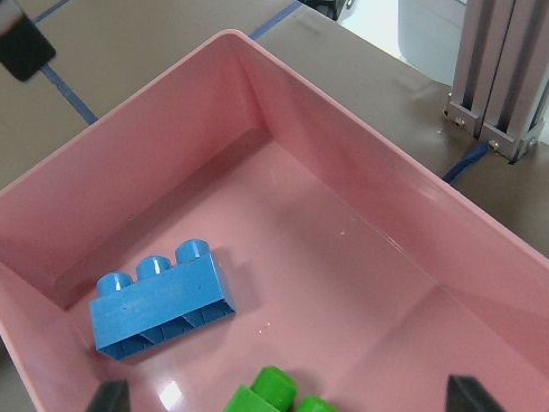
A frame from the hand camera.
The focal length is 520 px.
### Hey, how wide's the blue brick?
5.8 centimeters

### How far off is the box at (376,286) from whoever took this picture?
36.3 centimeters

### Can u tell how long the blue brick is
9.7 centimeters

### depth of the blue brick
35.8 centimeters

